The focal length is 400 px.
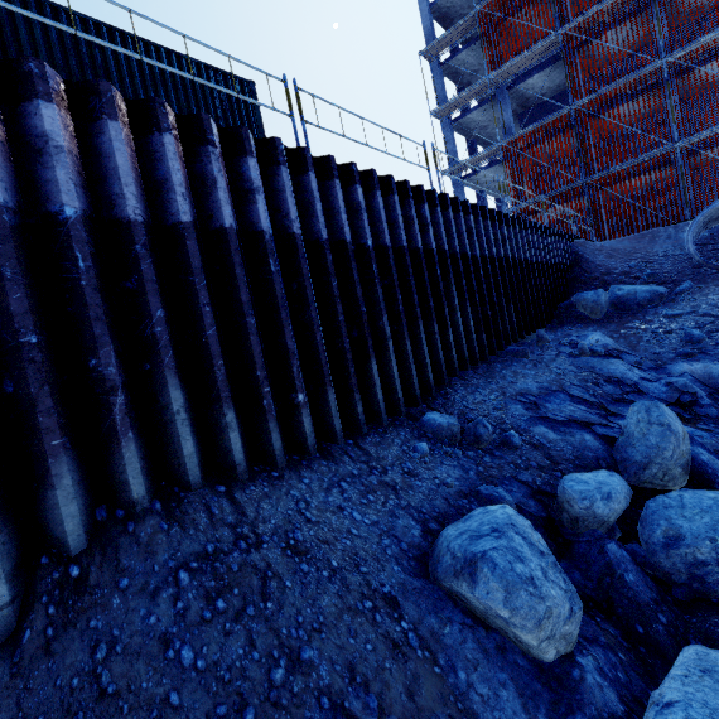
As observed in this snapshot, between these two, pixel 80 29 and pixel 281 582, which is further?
pixel 80 29

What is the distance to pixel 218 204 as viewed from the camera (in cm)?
441

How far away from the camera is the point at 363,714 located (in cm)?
274

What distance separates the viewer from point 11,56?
7.54 metres

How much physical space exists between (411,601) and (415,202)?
6678 millimetres

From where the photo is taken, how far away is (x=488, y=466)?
18.3 ft

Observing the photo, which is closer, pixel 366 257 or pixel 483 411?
pixel 366 257

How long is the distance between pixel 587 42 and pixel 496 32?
540 centimetres

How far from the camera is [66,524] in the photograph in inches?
116

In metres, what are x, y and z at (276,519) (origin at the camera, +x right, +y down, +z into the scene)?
(-0.80, 1.55, 3.83)

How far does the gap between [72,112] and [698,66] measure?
26.7 meters

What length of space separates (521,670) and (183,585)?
112 inches

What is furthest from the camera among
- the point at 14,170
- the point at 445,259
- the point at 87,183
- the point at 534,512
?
the point at 445,259

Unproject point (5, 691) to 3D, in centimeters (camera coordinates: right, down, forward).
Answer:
(-224, 211, 240)

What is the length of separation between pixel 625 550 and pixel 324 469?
3.32 metres

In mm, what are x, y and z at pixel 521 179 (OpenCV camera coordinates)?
(9700, -10726, 25002)

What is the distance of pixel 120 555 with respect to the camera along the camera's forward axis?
3083 mm

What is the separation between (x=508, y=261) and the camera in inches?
428

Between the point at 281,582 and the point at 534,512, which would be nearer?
the point at 281,582

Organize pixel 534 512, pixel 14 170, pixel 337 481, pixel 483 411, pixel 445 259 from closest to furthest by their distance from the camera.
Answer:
pixel 14 170
pixel 337 481
pixel 534 512
pixel 483 411
pixel 445 259

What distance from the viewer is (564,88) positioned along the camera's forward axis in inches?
1110

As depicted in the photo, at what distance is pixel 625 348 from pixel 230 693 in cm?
1042

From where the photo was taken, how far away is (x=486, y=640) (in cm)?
343
